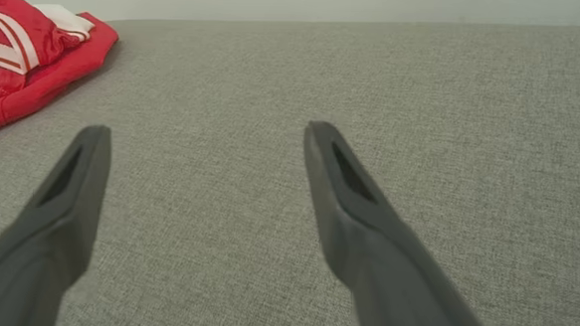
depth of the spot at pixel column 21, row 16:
378mm
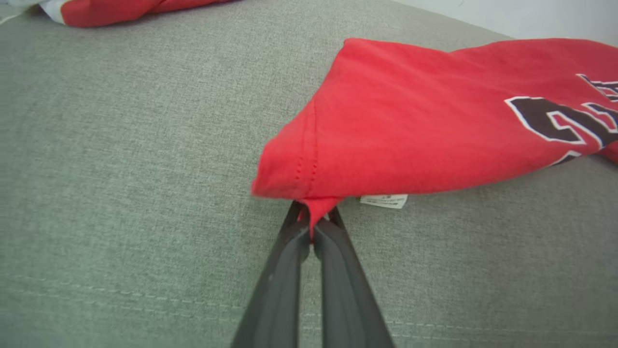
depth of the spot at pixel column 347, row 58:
172mm
